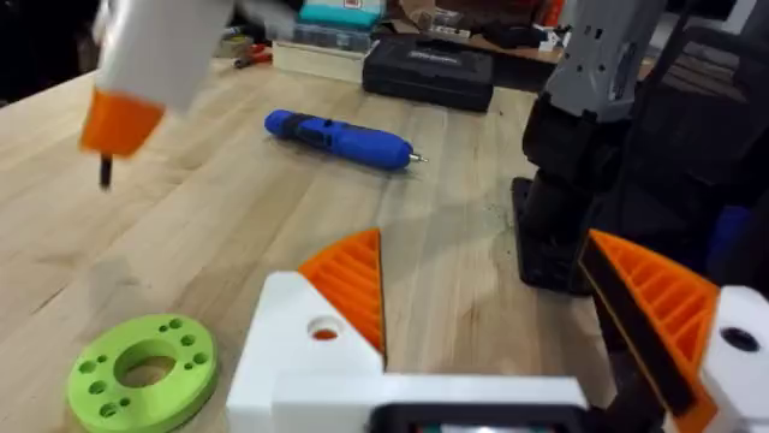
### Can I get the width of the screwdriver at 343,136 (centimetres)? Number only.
4.6

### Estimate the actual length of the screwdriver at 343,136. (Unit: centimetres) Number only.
21.7

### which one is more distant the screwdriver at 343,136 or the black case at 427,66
black case

